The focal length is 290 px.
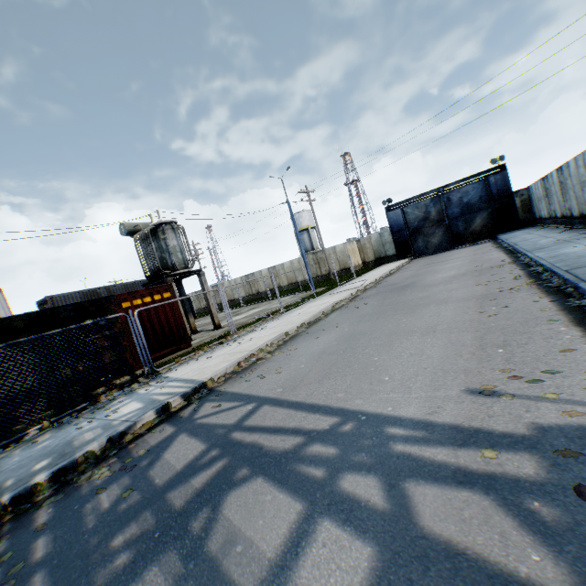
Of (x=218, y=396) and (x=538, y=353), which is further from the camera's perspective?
(x=218, y=396)

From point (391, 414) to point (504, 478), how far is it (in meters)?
1.44

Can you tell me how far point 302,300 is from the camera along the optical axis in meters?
19.0

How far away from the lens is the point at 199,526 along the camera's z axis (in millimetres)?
2812

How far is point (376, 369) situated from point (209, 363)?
5.48m

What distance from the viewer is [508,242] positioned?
18.1 m

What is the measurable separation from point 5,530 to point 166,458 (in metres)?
1.94

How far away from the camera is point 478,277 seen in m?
10.8

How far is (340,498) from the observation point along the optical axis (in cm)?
265

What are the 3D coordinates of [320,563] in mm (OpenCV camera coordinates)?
(195, 1957, 2119)

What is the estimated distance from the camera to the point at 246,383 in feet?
21.7

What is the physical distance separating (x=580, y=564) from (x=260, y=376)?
5652 millimetres

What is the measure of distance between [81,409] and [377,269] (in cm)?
2499

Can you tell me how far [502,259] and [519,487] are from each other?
550 inches

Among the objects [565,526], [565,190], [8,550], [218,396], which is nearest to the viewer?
[565,526]

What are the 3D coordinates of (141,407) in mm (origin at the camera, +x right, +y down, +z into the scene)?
(-3307, 2508, 6395)

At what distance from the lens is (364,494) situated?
2.61 meters

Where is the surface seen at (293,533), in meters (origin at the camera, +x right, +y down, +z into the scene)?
(0.00, 1.99, 2.43)

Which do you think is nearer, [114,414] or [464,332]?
[464,332]

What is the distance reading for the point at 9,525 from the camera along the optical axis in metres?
3.77

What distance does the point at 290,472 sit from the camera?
320 centimetres

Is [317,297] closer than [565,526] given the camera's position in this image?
No

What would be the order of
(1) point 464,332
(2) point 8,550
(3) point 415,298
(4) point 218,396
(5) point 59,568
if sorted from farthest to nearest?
(3) point 415,298, (4) point 218,396, (1) point 464,332, (2) point 8,550, (5) point 59,568
